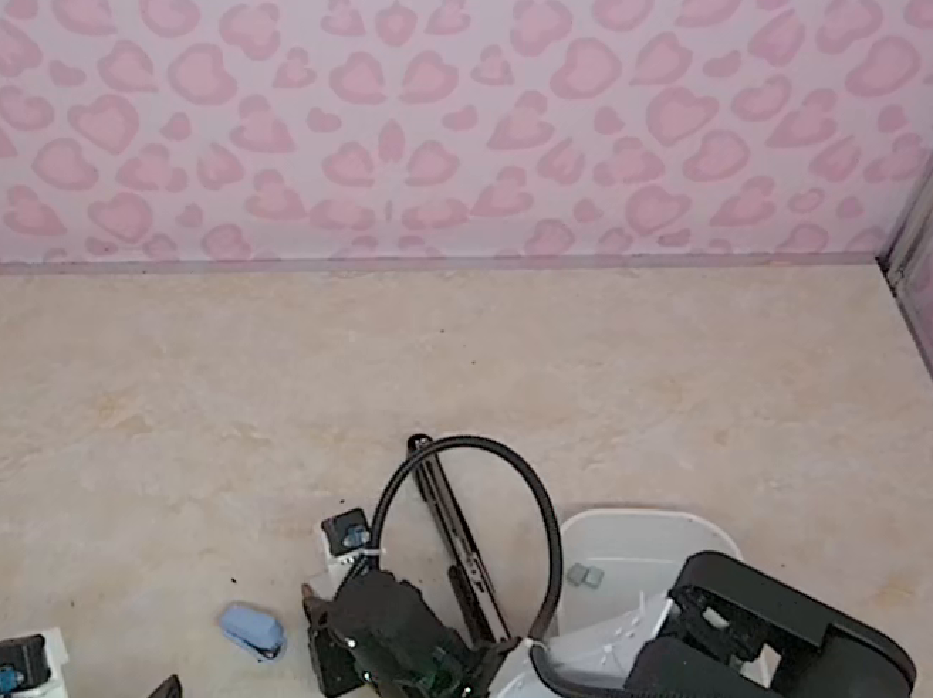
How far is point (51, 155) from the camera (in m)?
1.146
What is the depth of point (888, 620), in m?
0.954
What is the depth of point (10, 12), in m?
1.024
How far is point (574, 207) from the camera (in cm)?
121.4
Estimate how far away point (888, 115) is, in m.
1.117
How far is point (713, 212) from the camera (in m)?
1.214
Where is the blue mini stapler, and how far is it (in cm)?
(262, 634), 91.5 cm
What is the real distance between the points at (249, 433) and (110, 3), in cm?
44.2
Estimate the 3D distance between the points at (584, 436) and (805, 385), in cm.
25.5
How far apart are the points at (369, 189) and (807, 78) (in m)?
0.465
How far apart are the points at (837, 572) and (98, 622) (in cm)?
67.9
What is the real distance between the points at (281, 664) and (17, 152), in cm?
61.1
